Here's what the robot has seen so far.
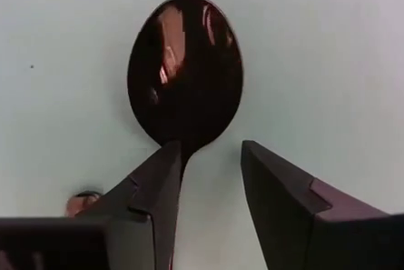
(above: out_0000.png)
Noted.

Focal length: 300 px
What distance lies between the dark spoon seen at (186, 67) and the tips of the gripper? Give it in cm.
3.6 cm
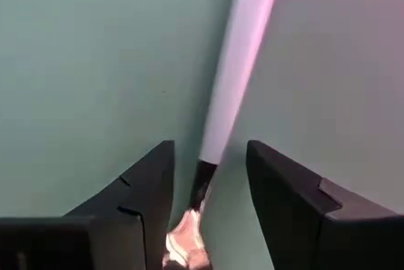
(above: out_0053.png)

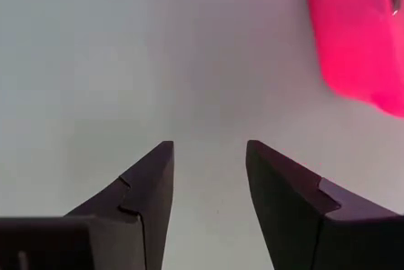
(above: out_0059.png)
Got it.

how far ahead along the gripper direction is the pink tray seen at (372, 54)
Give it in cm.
3.5 cm
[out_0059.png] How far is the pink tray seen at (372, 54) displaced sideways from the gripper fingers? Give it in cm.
7.0 cm right
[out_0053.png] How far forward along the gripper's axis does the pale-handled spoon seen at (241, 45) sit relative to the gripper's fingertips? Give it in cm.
1.2 cm
